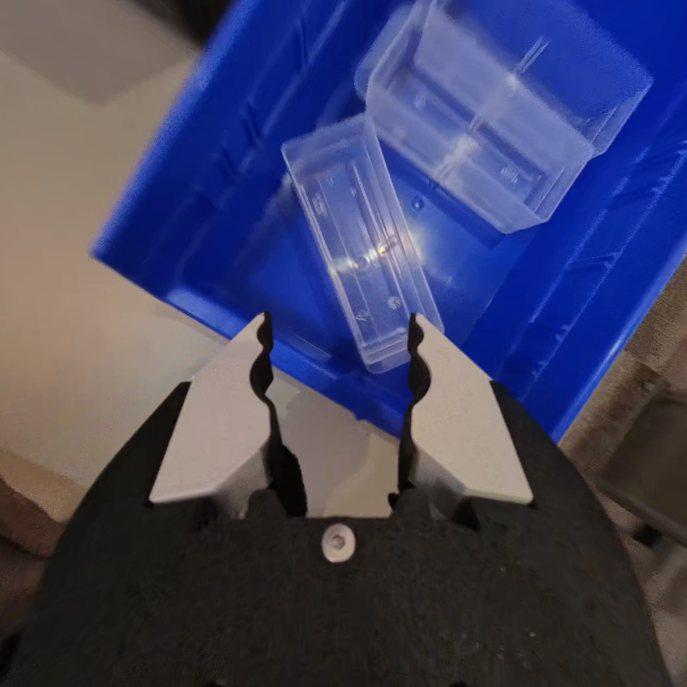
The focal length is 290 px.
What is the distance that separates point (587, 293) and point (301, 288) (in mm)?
176

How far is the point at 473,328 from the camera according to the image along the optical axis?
0.750 ft

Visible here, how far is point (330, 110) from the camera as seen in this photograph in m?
0.202

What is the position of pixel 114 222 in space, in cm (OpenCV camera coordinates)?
(-8.6, -4.6, 10.9)

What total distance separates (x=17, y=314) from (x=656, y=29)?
44.0 cm

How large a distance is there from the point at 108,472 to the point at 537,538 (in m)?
0.090

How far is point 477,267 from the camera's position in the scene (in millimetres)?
225

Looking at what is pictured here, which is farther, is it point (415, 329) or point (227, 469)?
point (415, 329)

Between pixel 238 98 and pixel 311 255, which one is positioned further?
pixel 311 255

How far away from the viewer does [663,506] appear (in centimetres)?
82.9

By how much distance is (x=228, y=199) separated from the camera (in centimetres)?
16.0

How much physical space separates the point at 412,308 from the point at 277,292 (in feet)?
0.343

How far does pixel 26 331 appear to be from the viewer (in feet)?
0.662

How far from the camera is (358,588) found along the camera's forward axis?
44mm

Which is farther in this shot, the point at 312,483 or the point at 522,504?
the point at 312,483

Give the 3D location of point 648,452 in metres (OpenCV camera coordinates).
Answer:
(0.976, 0.348, 0.922)

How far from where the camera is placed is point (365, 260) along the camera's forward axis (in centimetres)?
21.9

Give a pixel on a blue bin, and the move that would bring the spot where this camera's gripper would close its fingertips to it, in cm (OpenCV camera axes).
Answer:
(193, 208), offset (-7.2, -5.0, -1.3)
